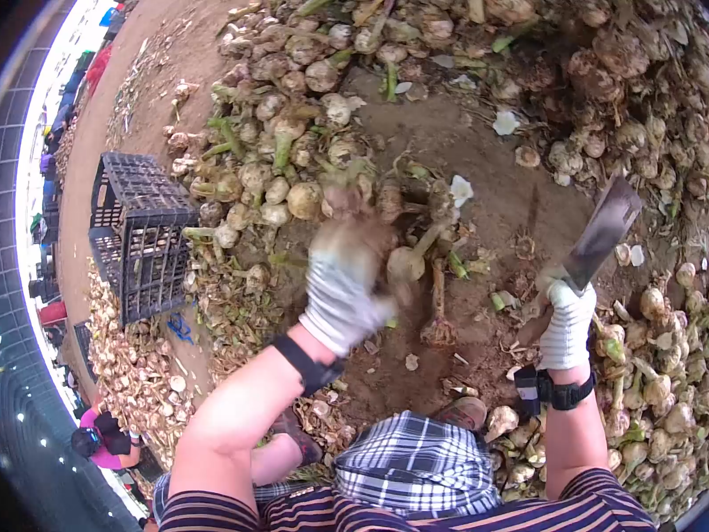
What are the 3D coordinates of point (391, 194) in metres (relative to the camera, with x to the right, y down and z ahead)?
(0.051, -0.101, 0.372)

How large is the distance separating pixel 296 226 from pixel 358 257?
0.267 meters

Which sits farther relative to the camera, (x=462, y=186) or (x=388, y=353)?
(x=388, y=353)

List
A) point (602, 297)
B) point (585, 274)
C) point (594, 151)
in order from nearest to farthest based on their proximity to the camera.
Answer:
point (585, 274) < point (594, 151) < point (602, 297)

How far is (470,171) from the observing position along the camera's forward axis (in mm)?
365

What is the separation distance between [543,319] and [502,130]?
272mm

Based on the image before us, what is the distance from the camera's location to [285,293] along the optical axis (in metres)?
0.528

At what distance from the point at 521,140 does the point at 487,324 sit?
0.294 metres

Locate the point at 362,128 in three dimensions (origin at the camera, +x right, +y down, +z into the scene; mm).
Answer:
(10, -231, 420)

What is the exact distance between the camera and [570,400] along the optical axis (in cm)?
20.7

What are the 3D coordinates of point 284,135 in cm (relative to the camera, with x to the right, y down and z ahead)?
(-11.1, -20.1, 38.1)

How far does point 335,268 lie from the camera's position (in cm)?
27.9

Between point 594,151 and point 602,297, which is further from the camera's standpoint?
point 602,297

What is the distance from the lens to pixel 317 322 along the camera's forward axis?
11.79 inches

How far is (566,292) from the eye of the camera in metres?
0.217

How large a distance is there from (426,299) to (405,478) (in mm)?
296

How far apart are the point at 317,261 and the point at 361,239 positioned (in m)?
0.061

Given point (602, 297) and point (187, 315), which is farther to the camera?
point (187, 315)

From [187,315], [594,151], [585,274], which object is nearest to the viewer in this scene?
[585,274]

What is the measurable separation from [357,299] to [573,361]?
248 millimetres

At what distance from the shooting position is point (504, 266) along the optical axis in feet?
1.201

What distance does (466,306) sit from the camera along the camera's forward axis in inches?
15.69

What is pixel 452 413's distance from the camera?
1.316 ft
